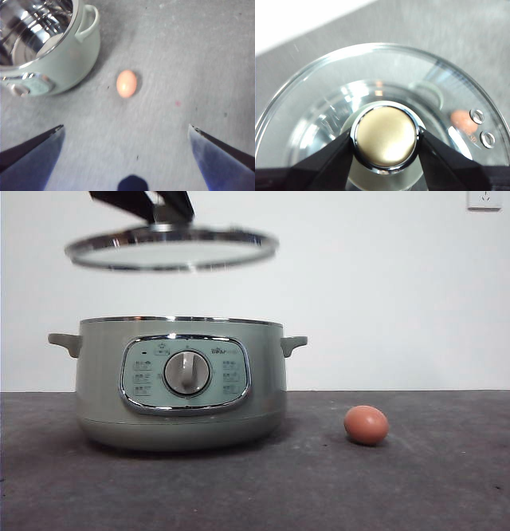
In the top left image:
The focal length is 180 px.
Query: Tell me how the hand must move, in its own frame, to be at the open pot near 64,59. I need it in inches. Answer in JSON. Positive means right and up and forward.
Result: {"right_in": -4.8, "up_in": 0.5, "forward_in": 8.6}
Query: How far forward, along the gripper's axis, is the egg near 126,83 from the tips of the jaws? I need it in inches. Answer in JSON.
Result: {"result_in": 9.1}
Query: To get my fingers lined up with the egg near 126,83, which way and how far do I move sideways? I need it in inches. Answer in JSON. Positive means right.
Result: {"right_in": -0.3}
